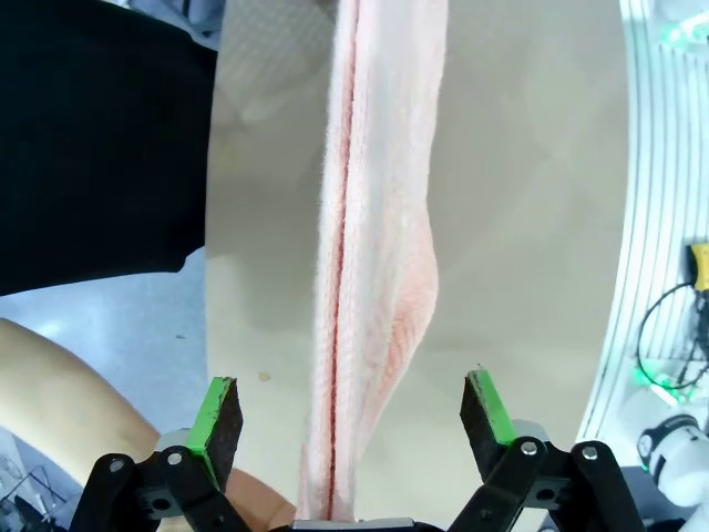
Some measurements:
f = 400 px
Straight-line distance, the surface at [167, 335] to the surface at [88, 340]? 24.2 inches
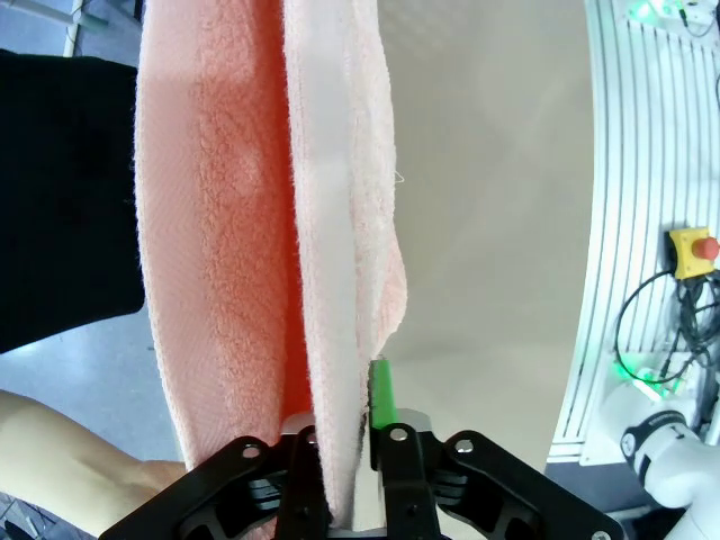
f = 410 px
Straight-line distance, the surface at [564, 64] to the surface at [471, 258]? 11.0 inches
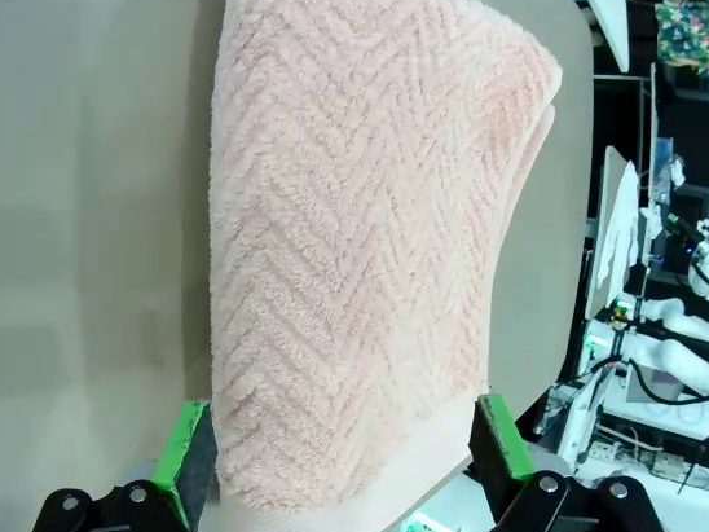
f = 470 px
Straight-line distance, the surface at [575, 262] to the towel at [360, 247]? 25.0 inches
